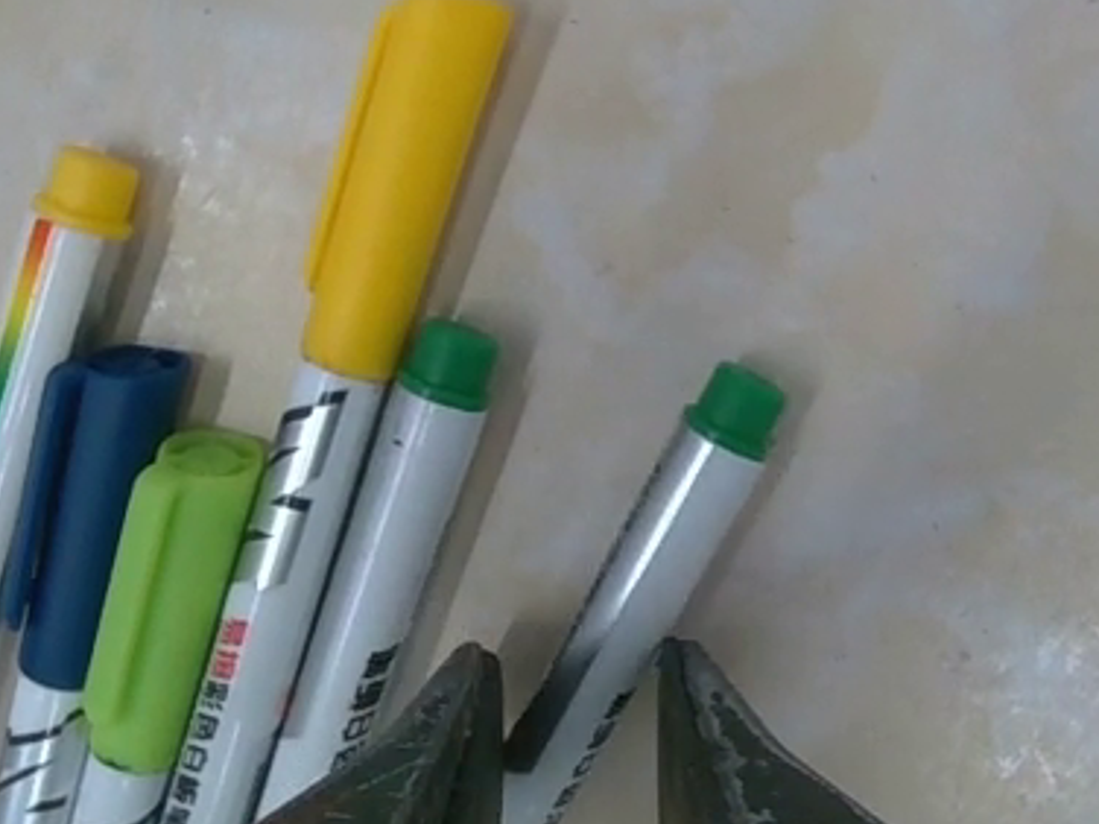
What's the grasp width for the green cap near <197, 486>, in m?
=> Approx. 0.013 m.
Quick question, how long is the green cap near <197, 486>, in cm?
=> Approx. 4.2 cm.
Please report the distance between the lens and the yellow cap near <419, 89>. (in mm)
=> Approx. 130 mm.
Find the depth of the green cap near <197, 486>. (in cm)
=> Approx. 14.1 cm.
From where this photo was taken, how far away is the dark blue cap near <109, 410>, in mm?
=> Approx. 141 mm.
